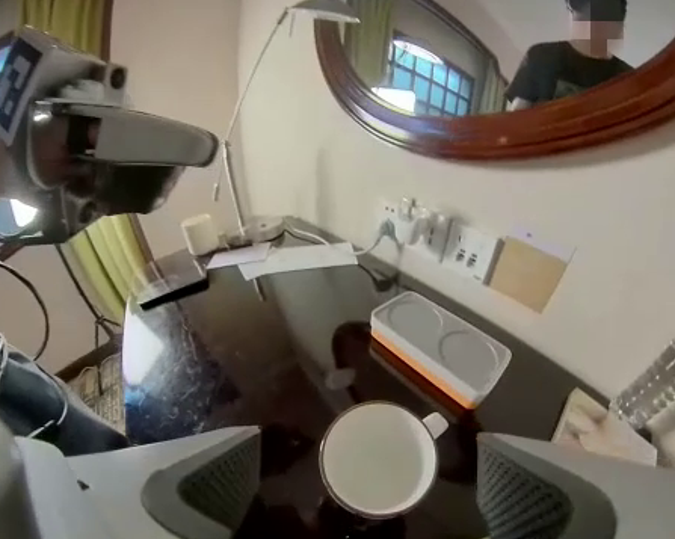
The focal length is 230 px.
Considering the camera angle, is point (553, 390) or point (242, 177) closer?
point (553, 390)

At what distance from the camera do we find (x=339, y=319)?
363mm

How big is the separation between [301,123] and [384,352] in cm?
72.1

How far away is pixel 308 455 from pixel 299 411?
0.05m

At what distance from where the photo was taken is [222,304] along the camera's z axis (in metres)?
0.42

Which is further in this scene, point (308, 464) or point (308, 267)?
point (308, 267)

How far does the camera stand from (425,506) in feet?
0.41

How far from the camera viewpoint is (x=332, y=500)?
141 mm

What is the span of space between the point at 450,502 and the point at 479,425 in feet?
0.31

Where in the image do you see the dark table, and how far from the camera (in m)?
(261, 351), 0.311 m

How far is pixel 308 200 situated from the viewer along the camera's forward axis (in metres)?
0.77

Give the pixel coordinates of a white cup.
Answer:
(378, 461)

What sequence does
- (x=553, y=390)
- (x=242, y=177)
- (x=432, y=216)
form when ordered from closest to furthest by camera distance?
(x=553, y=390), (x=432, y=216), (x=242, y=177)

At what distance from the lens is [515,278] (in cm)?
29.6

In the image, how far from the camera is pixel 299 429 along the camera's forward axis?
0.679ft

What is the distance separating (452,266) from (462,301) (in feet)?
0.23

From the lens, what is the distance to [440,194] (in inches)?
14.99

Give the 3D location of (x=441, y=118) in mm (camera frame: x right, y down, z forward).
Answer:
(155, -248, 321)

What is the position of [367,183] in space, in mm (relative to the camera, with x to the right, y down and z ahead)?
(66, -201, 526)
